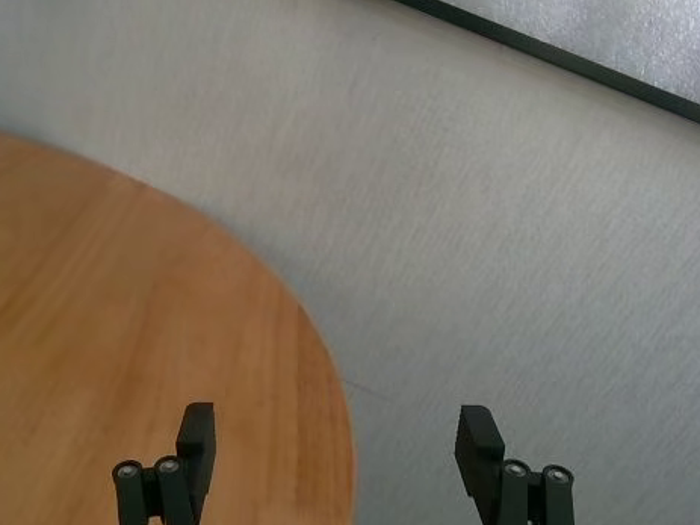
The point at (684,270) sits 21 inches from the camera.
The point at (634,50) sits 17 inches from the camera.
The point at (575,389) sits 23 inches from the camera.
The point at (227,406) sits 14 inches from the camera.
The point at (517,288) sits 22 inches from the camera.
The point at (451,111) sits 20 inches from the camera.
